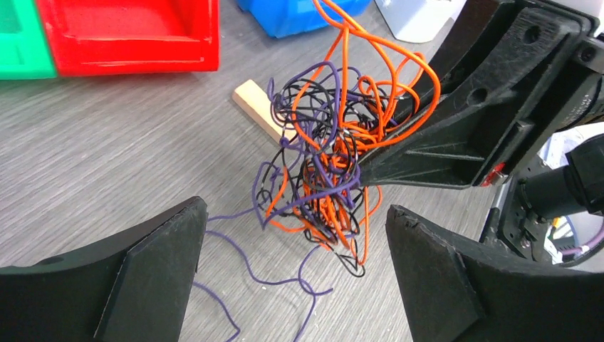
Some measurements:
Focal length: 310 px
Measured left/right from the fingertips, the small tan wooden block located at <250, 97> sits 5 cm to the left.
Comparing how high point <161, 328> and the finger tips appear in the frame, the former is lower.
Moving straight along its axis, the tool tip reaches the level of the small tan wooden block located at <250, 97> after 16 cm.
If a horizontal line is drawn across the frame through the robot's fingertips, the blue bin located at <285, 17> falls above it.
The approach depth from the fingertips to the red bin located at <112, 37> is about 14 cm.
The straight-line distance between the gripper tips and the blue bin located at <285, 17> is 24 cm.
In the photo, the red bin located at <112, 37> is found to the left of the gripper.
